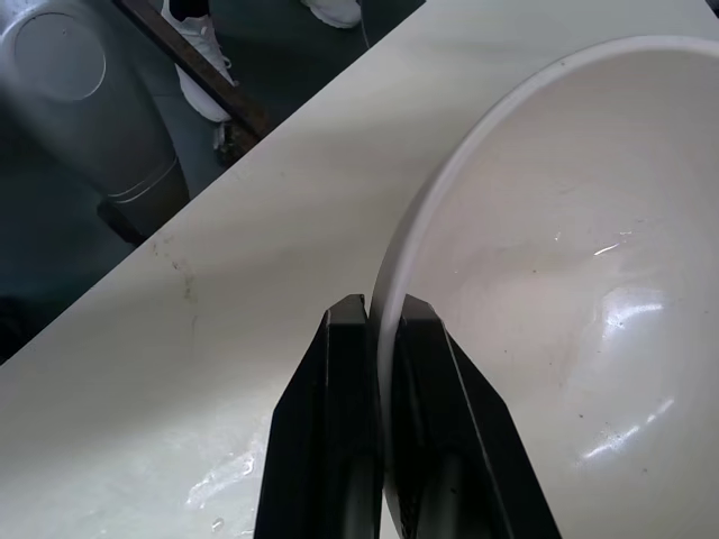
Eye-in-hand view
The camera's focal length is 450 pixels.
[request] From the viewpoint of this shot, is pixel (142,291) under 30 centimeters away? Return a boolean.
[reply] true
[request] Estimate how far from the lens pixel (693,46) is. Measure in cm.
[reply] 8.6
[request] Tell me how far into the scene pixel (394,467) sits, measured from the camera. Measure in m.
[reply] 0.073
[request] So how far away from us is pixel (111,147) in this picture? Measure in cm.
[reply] 35.4
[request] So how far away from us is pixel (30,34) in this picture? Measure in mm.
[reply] 280
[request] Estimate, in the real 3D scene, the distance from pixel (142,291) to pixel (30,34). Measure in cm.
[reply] 19.4
